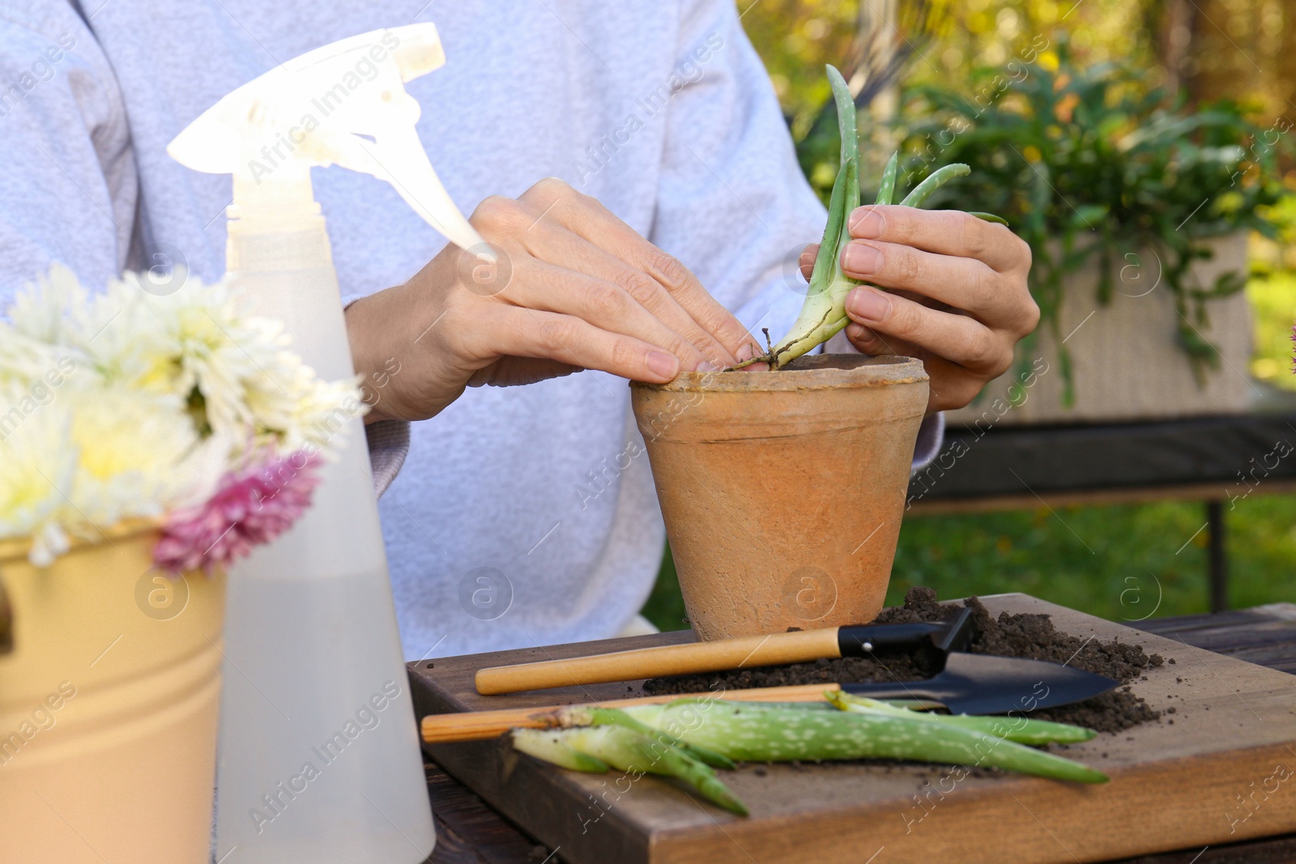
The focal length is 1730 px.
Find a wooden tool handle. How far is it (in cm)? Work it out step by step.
Position in the image: (538, 719)
Endpoints: (421, 727), (837, 688)
Size in the image = √((837 - 421)² + (727 - 688)²) = 418 px
Real size ≈ 15.1 cm
Distance = focal length × real size / size in the image = 1730 × 15.1 / 418 = 62.5 cm
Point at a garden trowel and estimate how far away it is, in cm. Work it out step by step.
Position in the image: (829, 644)
Endpoints: (481, 670), (1114, 680)
Size in the image = √((1114 - 481)² + (680 - 670)²) = 633 px
Real size ≈ 24.1 cm
Distance = focal length × real size / size in the image = 1730 × 24.1 / 633 = 65.9 cm
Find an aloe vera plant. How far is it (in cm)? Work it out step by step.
Position in the image: (792, 738)
Endpoints: (512, 738), (1088, 738)
Size in the image = 1088 - 512 = 576 px
Real size ≈ 19.9 cm
Distance = focal length × real size / size in the image = 1730 × 19.9 / 576 = 59.8 cm
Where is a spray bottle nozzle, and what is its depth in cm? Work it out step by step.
Position in the image: (330, 125)
Endpoints: (168, 146), (416, 121)
Size in the image = √((416 - 168)² + (146 - 121)²) = 249 px
Real size ≈ 9.1 cm
Distance = focal length × real size / size in the image = 1730 × 9.1 / 249 = 63.2 cm
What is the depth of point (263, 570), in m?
0.595
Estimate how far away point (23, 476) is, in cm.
47.0
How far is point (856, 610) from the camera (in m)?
0.747
